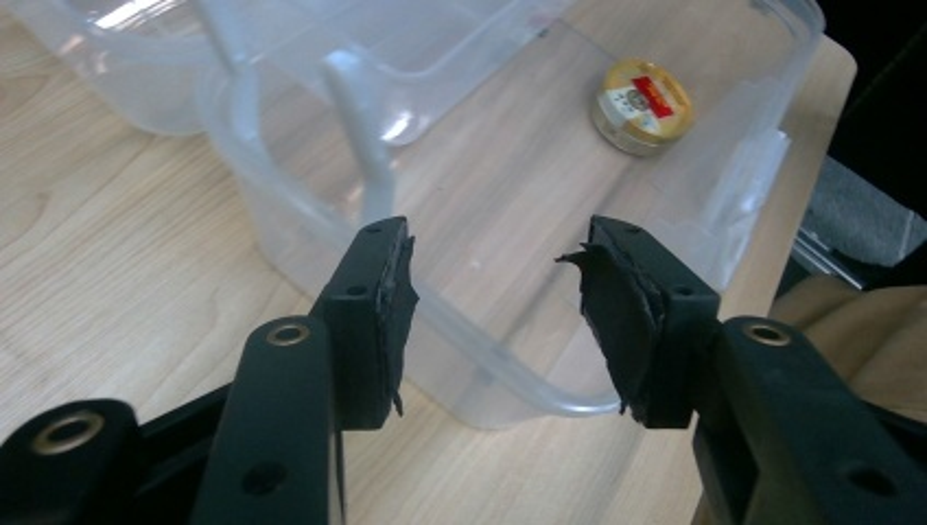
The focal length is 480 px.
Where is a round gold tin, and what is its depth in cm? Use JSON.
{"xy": [641, 106], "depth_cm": 32.2}
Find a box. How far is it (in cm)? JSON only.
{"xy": [499, 180], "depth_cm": 29.9}
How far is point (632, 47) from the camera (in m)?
0.398
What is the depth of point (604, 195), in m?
0.316
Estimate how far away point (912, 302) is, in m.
0.332
